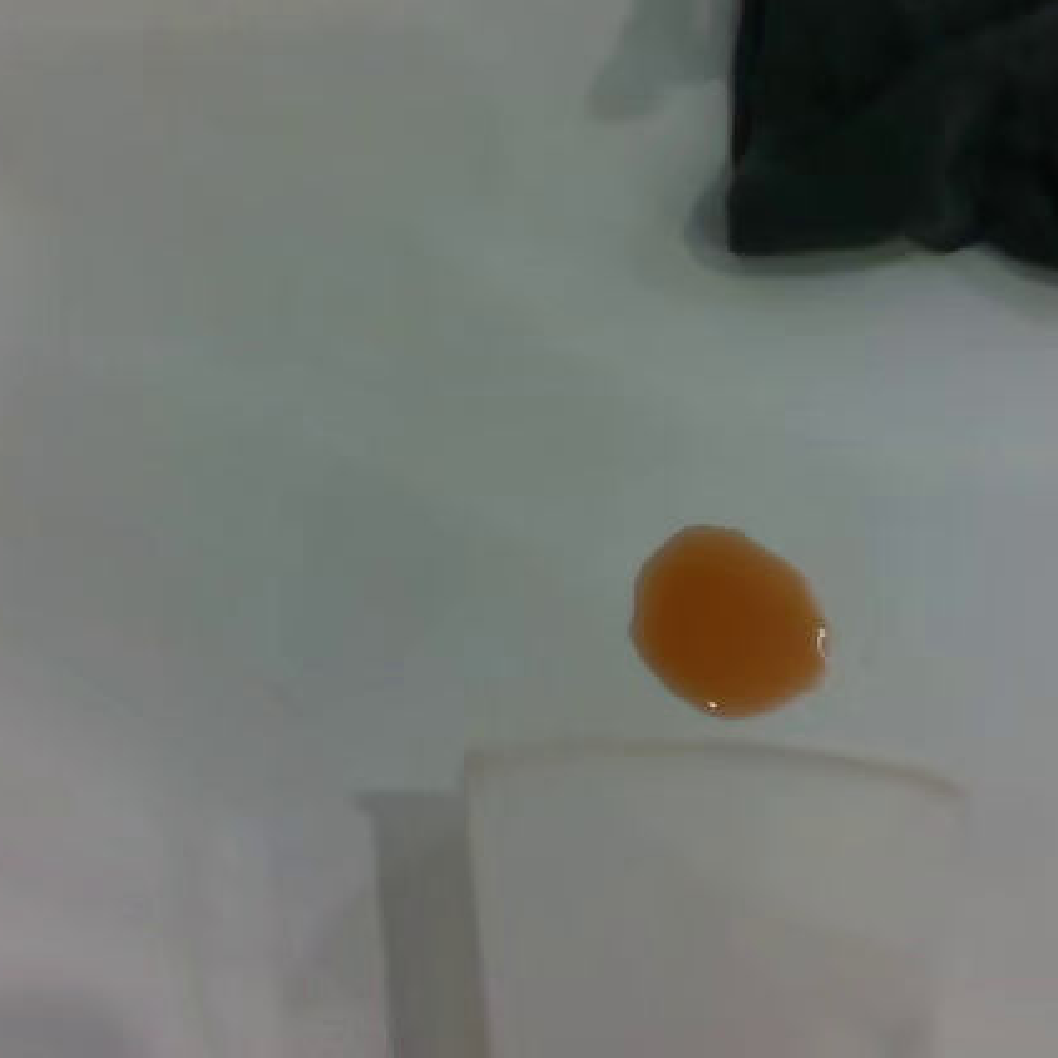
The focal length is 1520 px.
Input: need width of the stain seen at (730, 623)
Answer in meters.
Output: 0.037m
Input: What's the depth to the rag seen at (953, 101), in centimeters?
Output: 32.8cm
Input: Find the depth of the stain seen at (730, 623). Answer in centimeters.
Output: 28.5cm
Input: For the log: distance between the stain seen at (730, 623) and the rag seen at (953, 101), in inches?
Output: 5.0in
